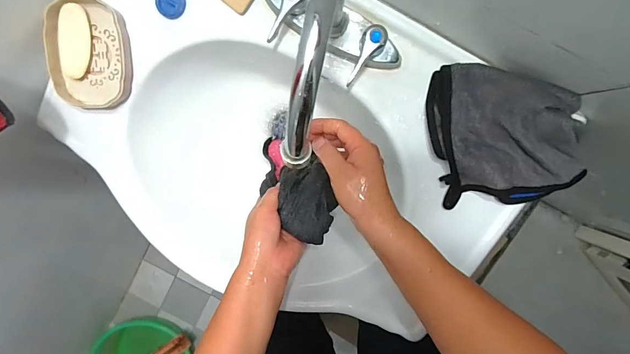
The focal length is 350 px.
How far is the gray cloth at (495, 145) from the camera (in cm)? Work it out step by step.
Endpoints: (426, 122), (580, 122)
Physical span ~ 17.9 cm
Span in pixels = 580 - 426 = 154 px
Depth = focal length * physical span / span in pixels = 350 * 17.9 / 154 = 40.7 cm
